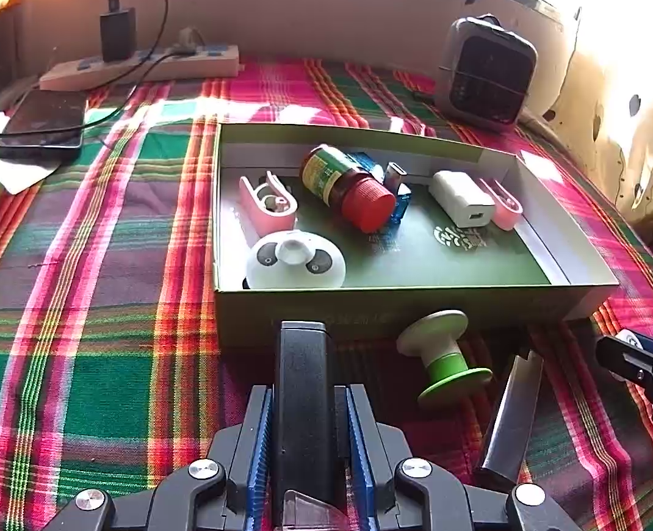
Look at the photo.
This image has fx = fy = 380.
The black adapter near (118, 35) vs the phone near (43, 122), which is nearer the lens?
The phone.
What distance separates the green open box near (402, 303) from the camera? Round it. Spell it out.
Fifteen centimetres.
please estimate depth for the white charger near (460, 198)
Round it. Spell it out.
Twenty-four centimetres.
